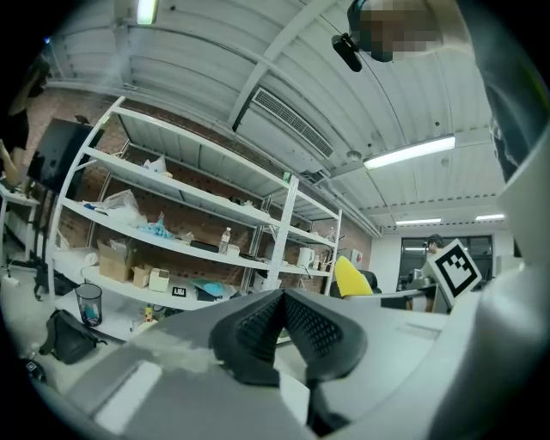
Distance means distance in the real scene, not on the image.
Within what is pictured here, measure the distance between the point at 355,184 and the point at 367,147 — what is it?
938 mm

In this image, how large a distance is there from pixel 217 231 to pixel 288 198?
90.2cm

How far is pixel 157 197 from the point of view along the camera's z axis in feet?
3.62

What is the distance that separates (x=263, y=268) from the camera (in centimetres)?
108.6

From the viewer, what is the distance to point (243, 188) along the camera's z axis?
1.59m

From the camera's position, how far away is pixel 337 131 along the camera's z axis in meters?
1.44

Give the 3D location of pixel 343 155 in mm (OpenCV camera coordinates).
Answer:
(1048, -1046, 1797)

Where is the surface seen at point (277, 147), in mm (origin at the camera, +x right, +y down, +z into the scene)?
(-1, -1014, 1621)

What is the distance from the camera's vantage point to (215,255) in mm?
871

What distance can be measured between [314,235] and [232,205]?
0.97 m

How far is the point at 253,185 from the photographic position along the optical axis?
1473 millimetres

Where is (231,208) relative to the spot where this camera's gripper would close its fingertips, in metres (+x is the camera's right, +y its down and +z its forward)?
(-0.356, -0.155, 0.845)

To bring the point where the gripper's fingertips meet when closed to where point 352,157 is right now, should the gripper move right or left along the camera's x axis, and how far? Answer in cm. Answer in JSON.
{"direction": "right", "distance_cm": 90.4}

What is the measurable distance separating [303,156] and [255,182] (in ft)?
2.68

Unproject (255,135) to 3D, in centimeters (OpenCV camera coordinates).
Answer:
(-28.0, -112.4, 148.9)

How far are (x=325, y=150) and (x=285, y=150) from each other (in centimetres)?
53.4

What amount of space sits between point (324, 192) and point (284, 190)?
45.98 inches

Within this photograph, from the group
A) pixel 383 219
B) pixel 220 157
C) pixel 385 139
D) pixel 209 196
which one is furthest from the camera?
pixel 383 219

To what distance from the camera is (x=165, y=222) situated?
3.766 feet

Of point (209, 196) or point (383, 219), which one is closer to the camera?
point (209, 196)

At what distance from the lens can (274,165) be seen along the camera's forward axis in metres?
1.94

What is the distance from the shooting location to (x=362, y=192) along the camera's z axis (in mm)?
2487

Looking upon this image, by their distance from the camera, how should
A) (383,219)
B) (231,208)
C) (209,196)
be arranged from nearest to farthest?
(209,196), (231,208), (383,219)

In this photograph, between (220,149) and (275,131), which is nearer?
(220,149)

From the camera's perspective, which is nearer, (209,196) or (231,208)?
(209,196)

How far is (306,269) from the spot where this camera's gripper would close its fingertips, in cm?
136.3

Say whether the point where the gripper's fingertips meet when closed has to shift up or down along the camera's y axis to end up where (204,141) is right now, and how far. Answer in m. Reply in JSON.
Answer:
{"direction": "up", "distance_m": 0.693}
